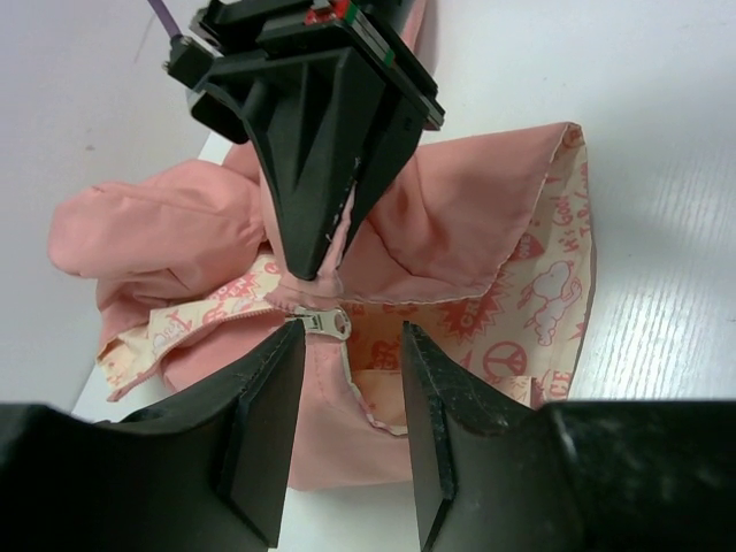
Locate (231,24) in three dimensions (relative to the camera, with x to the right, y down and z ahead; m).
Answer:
(-0.063, -0.114, 0.201)

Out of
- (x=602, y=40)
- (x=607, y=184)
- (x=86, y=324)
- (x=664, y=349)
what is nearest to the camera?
(x=664, y=349)

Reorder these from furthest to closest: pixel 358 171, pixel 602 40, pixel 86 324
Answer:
pixel 86 324 → pixel 602 40 → pixel 358 171

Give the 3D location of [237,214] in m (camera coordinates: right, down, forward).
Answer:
(-0.132, -0.061, 0.440)

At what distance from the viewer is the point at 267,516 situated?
0.318 feet

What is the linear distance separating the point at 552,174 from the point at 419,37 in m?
0.280

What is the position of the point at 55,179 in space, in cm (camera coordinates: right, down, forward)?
(-40.0, -12.3, 56.4)

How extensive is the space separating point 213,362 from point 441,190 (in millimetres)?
236

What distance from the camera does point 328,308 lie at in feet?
0.567

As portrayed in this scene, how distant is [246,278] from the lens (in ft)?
1.441

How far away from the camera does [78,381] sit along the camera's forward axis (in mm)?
628

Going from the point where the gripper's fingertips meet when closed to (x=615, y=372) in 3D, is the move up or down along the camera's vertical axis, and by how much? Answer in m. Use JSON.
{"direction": "down", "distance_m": 0.042}

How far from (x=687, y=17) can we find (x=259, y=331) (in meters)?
0.415

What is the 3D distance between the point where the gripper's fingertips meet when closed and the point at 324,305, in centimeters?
2.7

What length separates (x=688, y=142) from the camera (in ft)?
1.015

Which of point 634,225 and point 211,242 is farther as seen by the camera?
point 211,242

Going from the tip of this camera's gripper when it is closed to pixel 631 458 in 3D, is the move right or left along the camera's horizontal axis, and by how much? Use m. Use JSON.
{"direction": "right", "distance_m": 0.025}

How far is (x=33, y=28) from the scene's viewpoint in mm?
522

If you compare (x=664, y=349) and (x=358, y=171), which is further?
(x=664, y=349)

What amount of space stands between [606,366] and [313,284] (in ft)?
0.711

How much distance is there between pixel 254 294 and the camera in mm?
419

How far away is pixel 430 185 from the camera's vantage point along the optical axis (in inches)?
13.59

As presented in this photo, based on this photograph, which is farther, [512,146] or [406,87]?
[512,146]

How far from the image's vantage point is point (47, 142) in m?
0.551

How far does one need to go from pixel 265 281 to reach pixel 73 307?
352 mm

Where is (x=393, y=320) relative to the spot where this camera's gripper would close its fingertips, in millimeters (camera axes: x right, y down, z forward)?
(23, 13, 181)

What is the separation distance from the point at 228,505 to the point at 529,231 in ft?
0.978
